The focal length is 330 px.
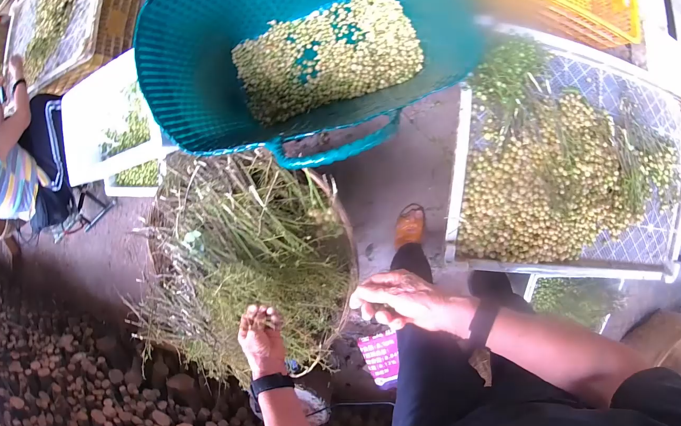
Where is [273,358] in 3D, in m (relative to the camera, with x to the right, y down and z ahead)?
(-0.109, 0.232, 0.473)

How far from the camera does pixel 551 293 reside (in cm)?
90.7

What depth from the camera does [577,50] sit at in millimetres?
573

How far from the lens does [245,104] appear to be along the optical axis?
0.985m

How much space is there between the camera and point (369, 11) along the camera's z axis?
0.889 meters

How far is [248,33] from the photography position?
35.77 inches

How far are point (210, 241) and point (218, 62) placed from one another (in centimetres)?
58.1

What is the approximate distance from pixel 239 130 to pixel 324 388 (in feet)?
2.792

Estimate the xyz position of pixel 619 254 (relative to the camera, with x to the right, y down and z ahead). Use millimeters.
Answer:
(784, 113, 654)

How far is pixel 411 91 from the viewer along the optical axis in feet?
2.851

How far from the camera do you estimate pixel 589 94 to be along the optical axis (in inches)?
23.19

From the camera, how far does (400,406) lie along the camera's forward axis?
486 millimetres

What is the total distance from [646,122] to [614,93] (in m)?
0.136

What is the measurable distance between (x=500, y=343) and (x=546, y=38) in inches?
27.50

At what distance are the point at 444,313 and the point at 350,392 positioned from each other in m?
0.945

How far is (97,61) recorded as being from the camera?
0.867 m

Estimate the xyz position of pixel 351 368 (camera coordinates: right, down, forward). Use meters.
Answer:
(0.039, 0.606, 1.168)
